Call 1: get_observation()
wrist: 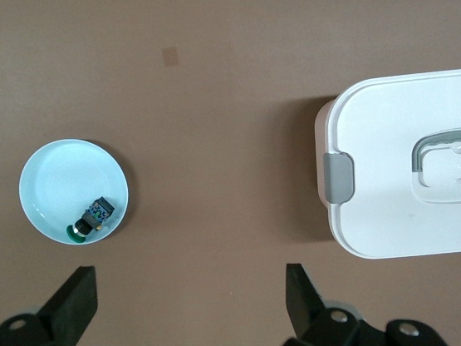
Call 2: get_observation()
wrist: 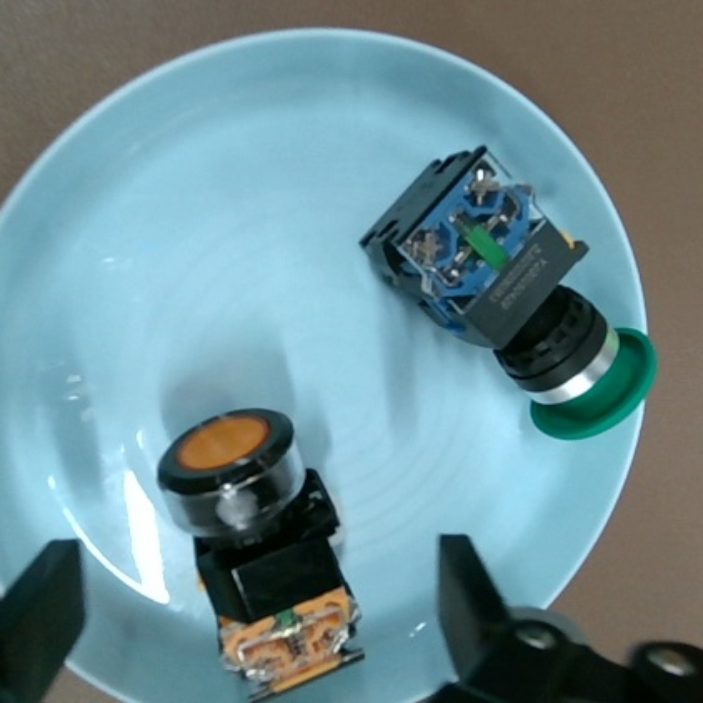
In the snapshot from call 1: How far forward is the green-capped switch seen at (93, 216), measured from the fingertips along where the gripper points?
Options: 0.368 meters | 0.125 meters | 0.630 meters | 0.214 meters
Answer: 0.368 meters
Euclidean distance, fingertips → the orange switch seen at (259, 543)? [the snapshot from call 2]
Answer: 0.008 meters
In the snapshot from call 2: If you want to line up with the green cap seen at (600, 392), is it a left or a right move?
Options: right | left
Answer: right
